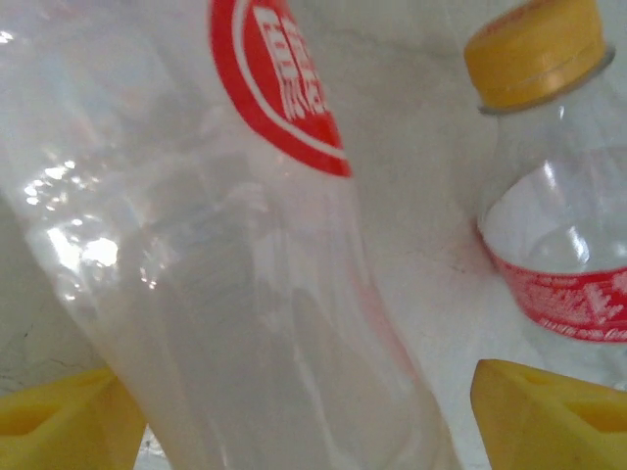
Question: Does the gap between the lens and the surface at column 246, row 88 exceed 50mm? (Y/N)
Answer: Y

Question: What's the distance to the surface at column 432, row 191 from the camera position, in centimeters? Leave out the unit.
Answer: 13.4

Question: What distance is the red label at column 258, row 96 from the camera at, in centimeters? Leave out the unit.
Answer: 10.0

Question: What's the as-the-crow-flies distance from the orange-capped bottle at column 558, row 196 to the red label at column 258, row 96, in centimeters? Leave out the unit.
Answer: 8.6

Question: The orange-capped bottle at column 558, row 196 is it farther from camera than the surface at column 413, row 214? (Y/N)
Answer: N

